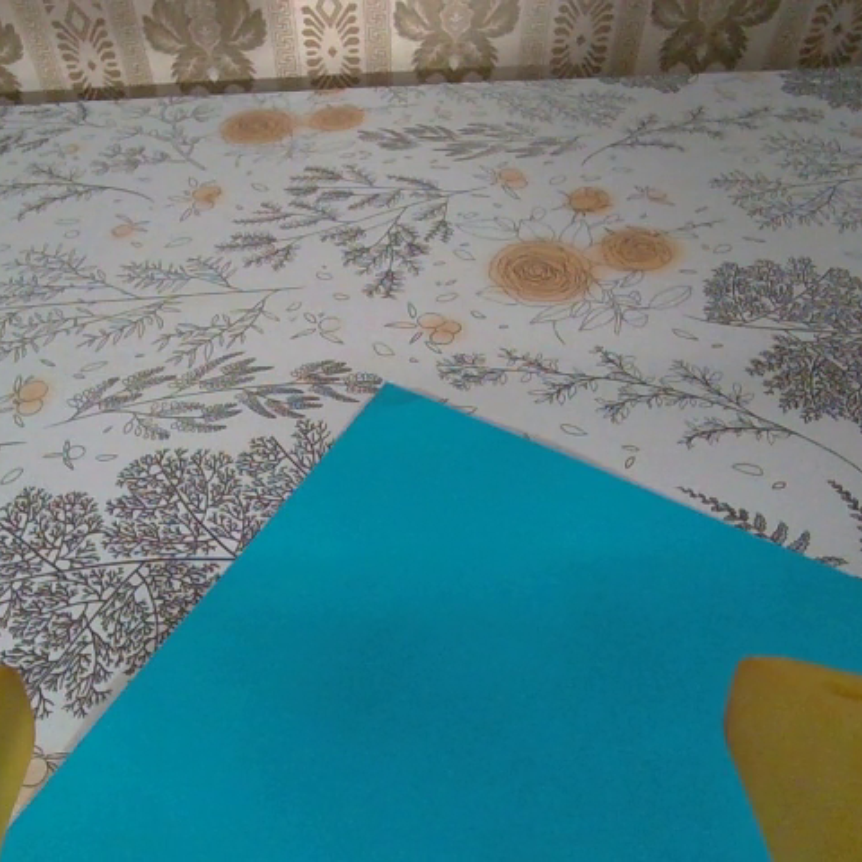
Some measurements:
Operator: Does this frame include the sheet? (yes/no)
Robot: Yes
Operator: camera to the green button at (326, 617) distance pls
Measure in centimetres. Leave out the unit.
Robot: Not visible
